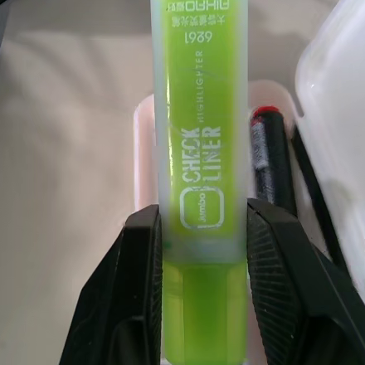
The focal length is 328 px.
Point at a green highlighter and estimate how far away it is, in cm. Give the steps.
Position in the image: (200, 153)
Endpoints: (158, 177), (245, 177)
Size in pixels = 245 - 158 = 87 px
Physical size ~ 2.3 cm
Distance = focal length * physical size / size in pixels = 328 * 2.3 / 87 = 8.7 cm
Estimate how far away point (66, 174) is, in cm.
17.4
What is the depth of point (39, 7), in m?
0.252
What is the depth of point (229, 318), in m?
0.095
